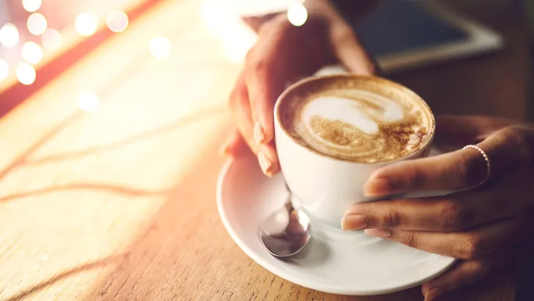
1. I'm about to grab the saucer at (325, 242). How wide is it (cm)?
I'd say 13 cm.
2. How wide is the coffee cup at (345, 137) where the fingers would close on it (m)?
roughly 0.10 m
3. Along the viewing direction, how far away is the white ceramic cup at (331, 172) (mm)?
Maybe 330 mm.
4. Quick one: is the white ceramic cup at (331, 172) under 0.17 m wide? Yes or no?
Yes
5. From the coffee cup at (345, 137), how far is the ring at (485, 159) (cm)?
~8 cm
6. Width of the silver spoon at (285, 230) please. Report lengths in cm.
Approximately 3 cm.
